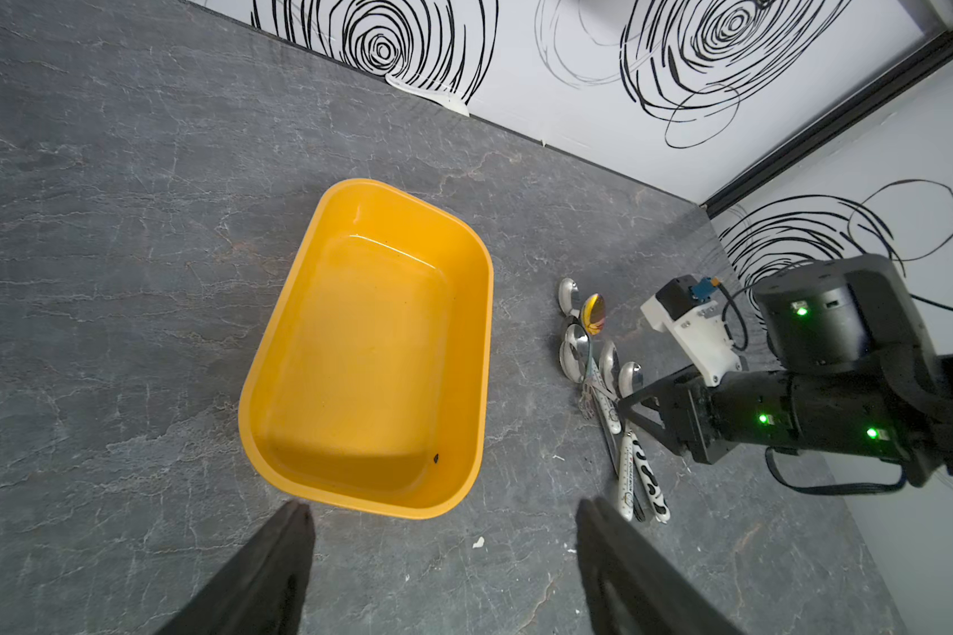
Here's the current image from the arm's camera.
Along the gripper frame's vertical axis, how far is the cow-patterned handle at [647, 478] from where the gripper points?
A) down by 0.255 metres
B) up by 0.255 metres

A) down by 0.255 metres

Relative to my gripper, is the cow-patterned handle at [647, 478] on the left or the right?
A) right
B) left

A) right

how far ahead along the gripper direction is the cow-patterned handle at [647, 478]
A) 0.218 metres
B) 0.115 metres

A) 0.218 metres

